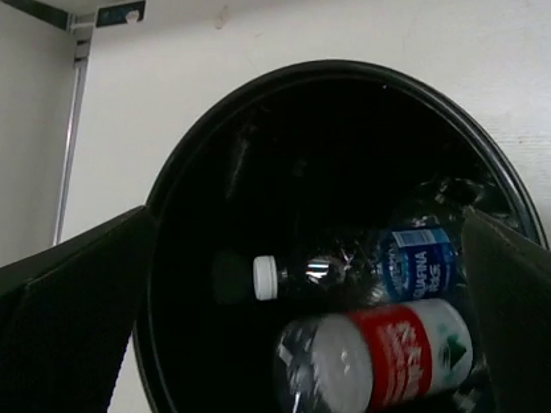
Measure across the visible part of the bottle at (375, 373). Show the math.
True span ~ 6.2 cm
Edges: (363, 310), (382, 408)
Span in pixels = sqrt((382 - 363)**2 + (408 - 310)**2) = 100 px
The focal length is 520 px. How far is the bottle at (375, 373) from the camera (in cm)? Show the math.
Distance = focal length * true span / span in pixels = 520 * 6.2 / 100 = 32.2 cm
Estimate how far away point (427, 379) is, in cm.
34.8
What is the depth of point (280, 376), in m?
0.332
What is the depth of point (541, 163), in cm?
46.6
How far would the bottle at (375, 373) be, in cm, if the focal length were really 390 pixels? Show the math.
Distance = focal length * true span / span in pixels = 390 * 6.2 / 100 = 24.2 cm
